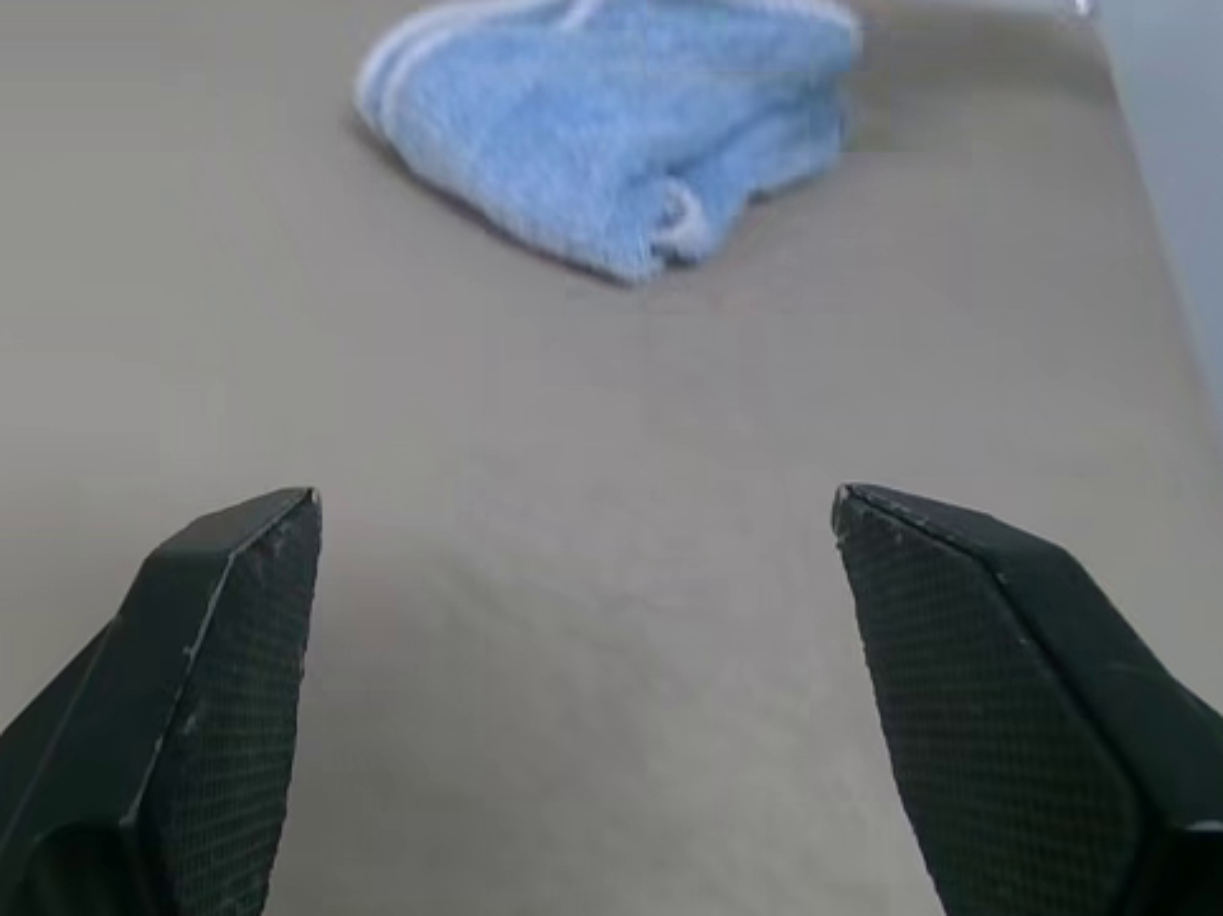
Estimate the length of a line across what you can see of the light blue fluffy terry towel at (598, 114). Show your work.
Actual size ~ 15.7 cm
Edges: (362, 69), (833, 159)
Size in the image = sqrt((833 - 362)**2 + (159 - 69)**2) = 480 px
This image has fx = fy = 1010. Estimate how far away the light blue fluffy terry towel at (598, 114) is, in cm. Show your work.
Depth = focal length * actual size / size in the image = 1010 * 15.7 / 480 = 33.0 cm
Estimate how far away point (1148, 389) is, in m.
0.274
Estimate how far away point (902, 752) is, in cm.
8.9
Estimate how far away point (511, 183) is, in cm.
29.6
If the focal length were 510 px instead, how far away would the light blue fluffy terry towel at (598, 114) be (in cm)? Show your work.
Depth = focal length * actual size / size in the image = 510 * 15.7 / 480 = 16.7 cm
